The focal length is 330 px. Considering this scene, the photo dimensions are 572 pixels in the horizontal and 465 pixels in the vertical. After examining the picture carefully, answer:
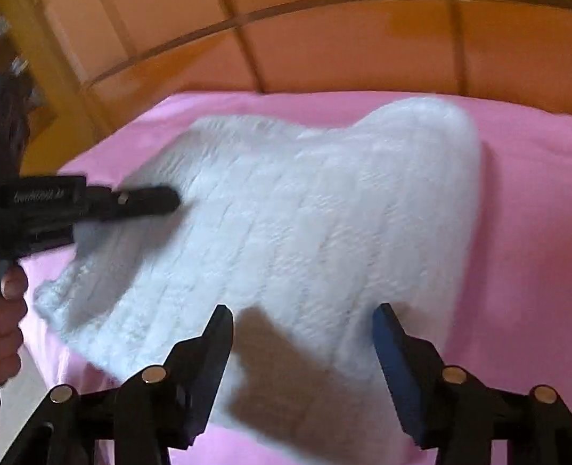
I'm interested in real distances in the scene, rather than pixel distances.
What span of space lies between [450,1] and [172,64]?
0.572 m

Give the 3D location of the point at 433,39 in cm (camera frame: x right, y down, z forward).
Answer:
(18.9, -25.0, 34.0)

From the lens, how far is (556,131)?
0.280 m

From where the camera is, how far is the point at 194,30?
0.524m

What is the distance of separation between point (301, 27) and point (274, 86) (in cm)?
13.8

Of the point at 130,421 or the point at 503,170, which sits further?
the point at 503,170

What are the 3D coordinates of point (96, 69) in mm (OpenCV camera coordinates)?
(-591, -501, 801)

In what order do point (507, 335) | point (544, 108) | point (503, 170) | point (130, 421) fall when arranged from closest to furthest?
1. point (130, 421)
2. point (507, 335)
3. point (503, 170)
4. point (544, 108)

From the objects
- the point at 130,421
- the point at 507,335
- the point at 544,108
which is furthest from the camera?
the point at 544,108

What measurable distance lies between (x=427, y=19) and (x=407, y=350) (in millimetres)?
408

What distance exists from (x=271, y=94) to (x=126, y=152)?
30.9 centimetres

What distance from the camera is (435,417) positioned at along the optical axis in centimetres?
6.2

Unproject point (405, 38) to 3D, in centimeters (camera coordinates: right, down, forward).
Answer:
(15.6, -25.9, 36.1)

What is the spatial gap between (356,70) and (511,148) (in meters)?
0.266

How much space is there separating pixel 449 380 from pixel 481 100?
423mm

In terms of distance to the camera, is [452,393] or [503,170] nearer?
[452,393]

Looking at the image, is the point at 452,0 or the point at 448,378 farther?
the point at 452,0

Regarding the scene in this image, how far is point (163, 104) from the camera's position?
27.37 inches

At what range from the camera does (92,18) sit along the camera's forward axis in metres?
0.619

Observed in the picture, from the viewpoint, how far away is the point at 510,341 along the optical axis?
16.9 cm

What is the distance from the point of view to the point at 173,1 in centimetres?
48.1

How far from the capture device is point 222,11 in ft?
1.517

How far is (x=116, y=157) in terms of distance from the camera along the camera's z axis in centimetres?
59.4
